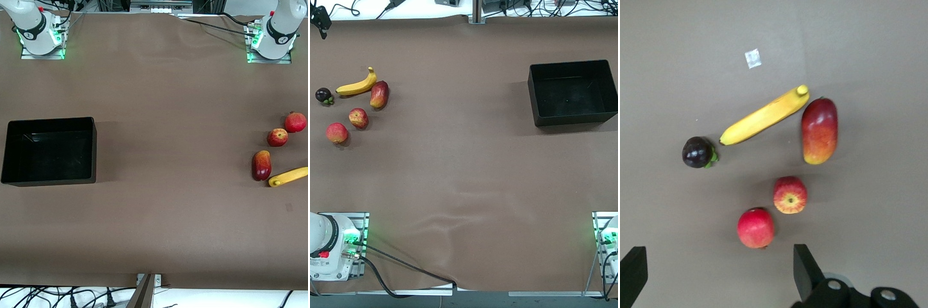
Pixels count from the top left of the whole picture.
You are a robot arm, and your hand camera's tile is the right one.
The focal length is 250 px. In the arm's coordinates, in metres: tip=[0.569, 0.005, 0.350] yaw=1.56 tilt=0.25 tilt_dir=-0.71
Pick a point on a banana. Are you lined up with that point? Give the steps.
Banana: at (764, 116)
Where the gripper would land: (760, 139)
Offset right in the picture ≈ 0.009 m
Offset up in the picture ≈ 0.050 m
Picture right, in the arm's axes = (cos(yaw), sin(yaw)) = (cos(1.56), sin(1.56)) = (0.011, 1.000)
Picture up, in the arm's axes = (-sin(yaw), cos(yaw)) = (-1.000, 0.011)
Move = offset right × picture right + offset up × picture up = 0.009 × (0.011, 1.000) + 0.050 × (-1.000, 0.011) = (-0.050, 0.010) m
New position = tip + move = (0.569, 0.005) + (-0.050, 0.010) = (0.519, 0.015) m
Length of the move = √((-0.050)² + 0.010²) = 0.051 m
Lined up (within 0.02 m)? 0.051 ≥ 0.02, so no
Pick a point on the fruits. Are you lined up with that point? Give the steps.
Fruits: at (755, 228)
Where the gripper would land: (760, 139)
Offset right in the picture ≈ -0.003 m
Offset up in the picture ≈ -0.166 m
Picture right, in the arm's axes = (cos(yaw), sin(yaw)) = (cos(1.56), sin(1.56)) = (0.011, 1.000)
Picture up, in the arm's axes = (-sin(yaw), cos(yaw)) = (-1.000, 0.011)
Move = offset right × picture right + offset up × picture up = -0.003 × (0.011, 1.000) + (-0.166) × (-1.000, 0.011) = (0.166, -0.005) m
New position = tip + move = (0.569, 0.005) + (0.166, -0.005) = (0.735, 0.000) m
Length of the move = √(0.166² + (-0.005)²) = 0.166 m
Lined up (within 0.02 m)? 0.166 ≥ 0.02, so no
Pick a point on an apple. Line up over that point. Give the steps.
Apple: at (790, 194)
Where the gripper would land: (760, 139)
Offset right in the picture ≈ 0.060 m
Offset up in the picture ≈ -0.090 m
Picture right, in the arm's axes = (cos(yaw), sin(yaw)) = (cos(1.56), sin(1.56)) = (0.011, 1.000)
Picture up, in the arm's axes = (-sin(yaw), cos(yaw)) = (-1.000, 0.011)
Move = offset right × picture right + offset up × picture up = 0.060 × (0.011, 1.000) + (-0.090) × (-1.000, 0.011) = (0.091, 0.059) m
New position = tip + move = (0.569, 0.005) + (0.091, 0.059) = (0.660, 0.064) m
Length of the move = √(0.091² + 0.059²) = 0.108 m
Lined up to begin with (within 0.02 m)? 0.108 ≥ 0.02, so no
